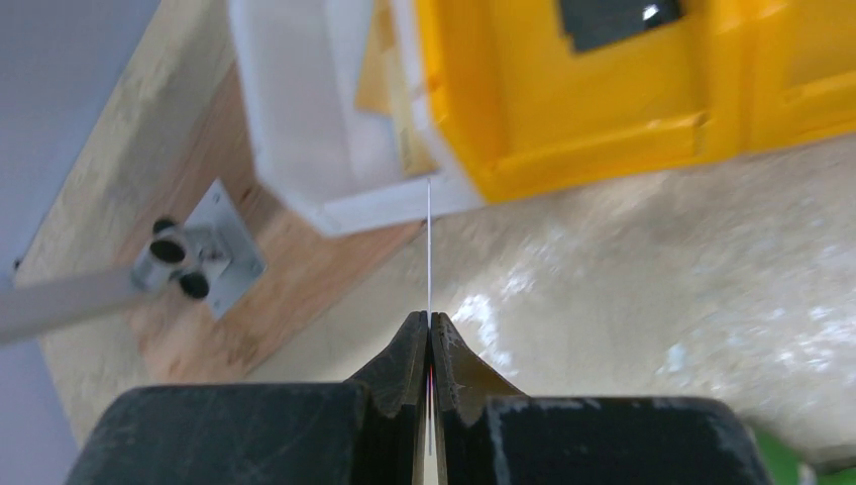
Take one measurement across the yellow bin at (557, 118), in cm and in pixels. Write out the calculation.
True size ≈ 12.6 cm
Opposite edges: (429, 101), (744, 101)
Size in the image = 744 - 429 = 315 px
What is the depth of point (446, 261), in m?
0.309
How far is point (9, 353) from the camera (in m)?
0.713
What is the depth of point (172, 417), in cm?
3.1
